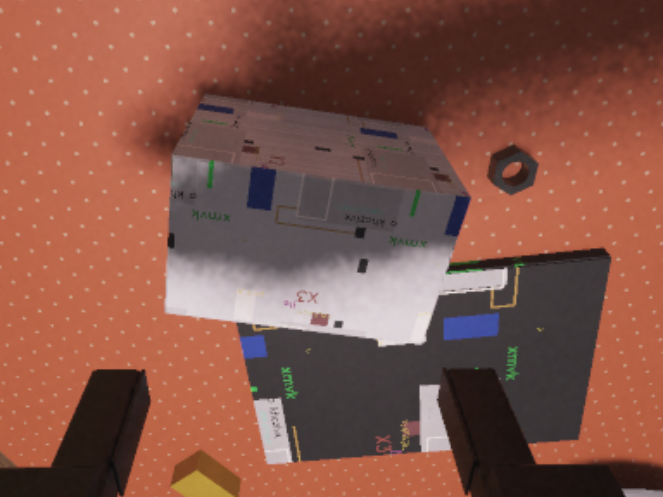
### Which is further into the scene, the box at pixel (309, 221) or the book at pixel (399, 382)?
The book.

### I'd like to know which is nearer the camera: the block at pixel (206, 482) or the nut at pixel (520, 176).
The nut.

### Work out which of point (132, 206) and point (563, 396) is closer to the camera.
Point (132, 206).

